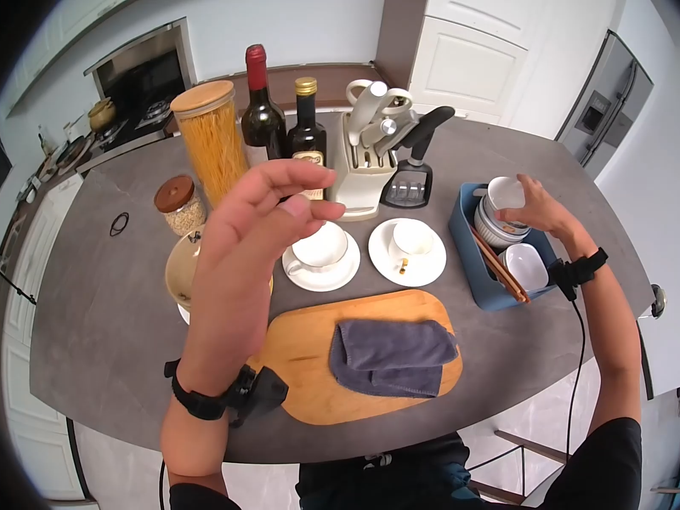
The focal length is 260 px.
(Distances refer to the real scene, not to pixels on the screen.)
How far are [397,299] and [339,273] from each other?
0.338ft

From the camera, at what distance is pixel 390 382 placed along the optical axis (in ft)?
1.09

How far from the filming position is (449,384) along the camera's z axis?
1.126ft

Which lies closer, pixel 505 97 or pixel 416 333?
pixel 416 333

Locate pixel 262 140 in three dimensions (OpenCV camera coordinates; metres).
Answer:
(-0.125, -0.180, 0.373)

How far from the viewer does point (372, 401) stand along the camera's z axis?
0.33 m

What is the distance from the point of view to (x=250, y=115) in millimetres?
339

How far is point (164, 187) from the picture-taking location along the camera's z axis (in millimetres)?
423

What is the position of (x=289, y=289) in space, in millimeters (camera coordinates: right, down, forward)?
(-85, 57, 431)

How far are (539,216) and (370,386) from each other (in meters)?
0.36

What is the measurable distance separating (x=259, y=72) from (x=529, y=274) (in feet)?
1.86

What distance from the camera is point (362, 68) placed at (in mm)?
1290

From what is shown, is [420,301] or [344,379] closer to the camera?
[344,379]

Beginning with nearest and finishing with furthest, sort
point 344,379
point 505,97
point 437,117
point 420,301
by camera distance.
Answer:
point 437,117 → point 344,379 → point 420,301 → point 505,97

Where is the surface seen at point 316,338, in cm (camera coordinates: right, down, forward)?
(-3.7, 12.4, 37.8)

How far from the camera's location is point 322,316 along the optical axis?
0.40 metres

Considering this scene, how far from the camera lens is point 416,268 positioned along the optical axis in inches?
16.68

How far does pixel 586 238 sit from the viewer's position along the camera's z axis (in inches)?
9.61

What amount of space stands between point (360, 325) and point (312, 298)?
95 millimetres

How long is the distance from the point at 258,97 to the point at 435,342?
0.44m

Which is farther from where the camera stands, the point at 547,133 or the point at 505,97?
the point at 547,133

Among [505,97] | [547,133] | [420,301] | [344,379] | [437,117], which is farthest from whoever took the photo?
[547,133]

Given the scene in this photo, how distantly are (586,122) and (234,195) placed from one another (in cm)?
219.5
